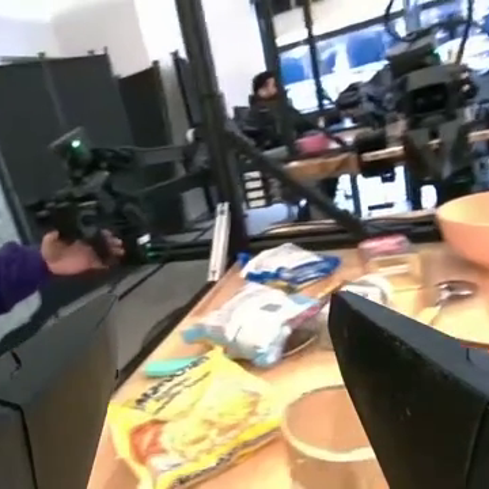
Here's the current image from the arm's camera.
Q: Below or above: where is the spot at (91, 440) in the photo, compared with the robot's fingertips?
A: below
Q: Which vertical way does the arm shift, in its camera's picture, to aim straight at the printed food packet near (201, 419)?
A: down
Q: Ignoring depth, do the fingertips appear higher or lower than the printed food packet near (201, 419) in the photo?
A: higher
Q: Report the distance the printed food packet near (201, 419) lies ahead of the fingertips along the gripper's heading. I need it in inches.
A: 7.0 in
